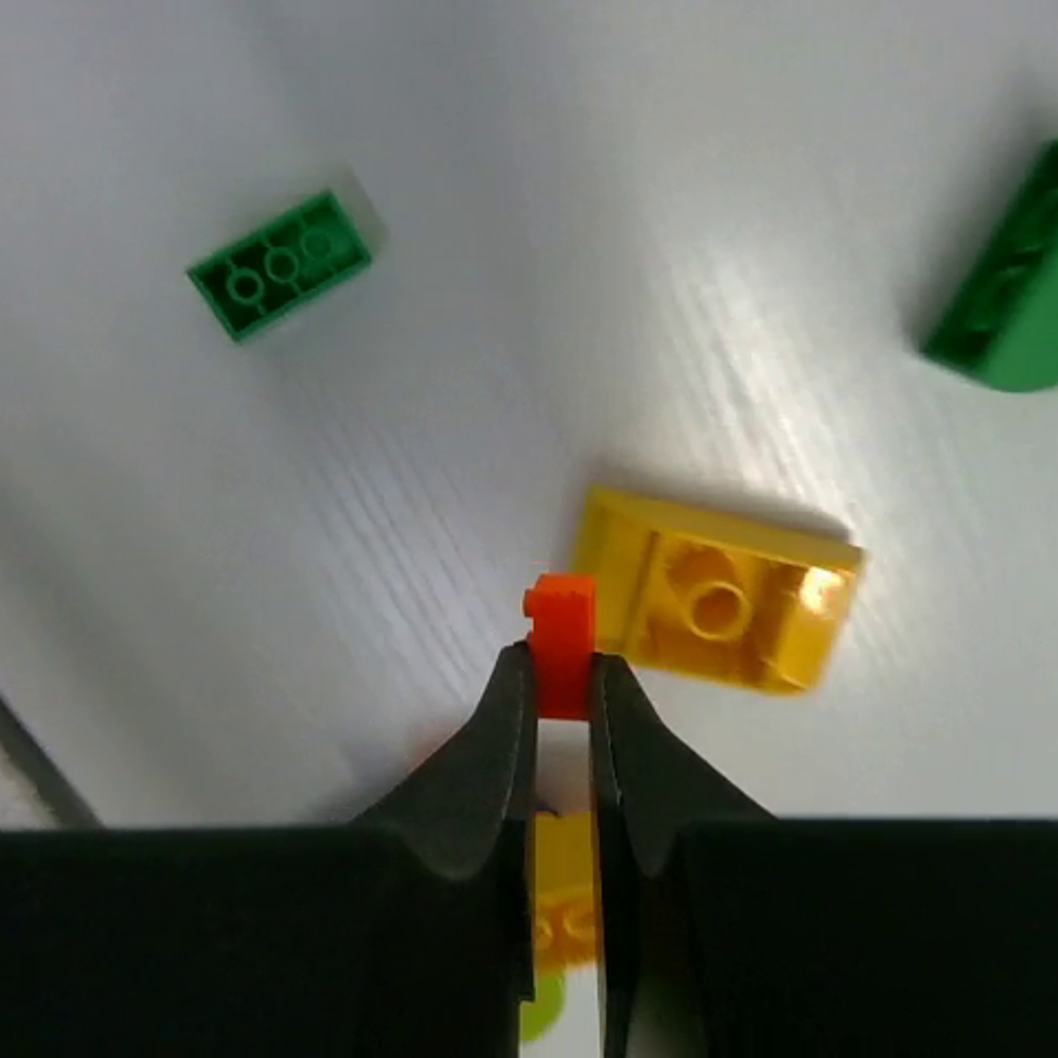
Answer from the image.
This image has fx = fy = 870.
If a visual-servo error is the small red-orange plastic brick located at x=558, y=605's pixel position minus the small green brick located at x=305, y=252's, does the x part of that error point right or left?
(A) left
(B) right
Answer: (B)
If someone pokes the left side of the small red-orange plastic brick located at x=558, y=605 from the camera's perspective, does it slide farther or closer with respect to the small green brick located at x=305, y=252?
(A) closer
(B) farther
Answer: (B)
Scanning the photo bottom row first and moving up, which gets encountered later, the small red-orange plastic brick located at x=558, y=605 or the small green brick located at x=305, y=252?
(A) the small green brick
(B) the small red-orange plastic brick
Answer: (A)
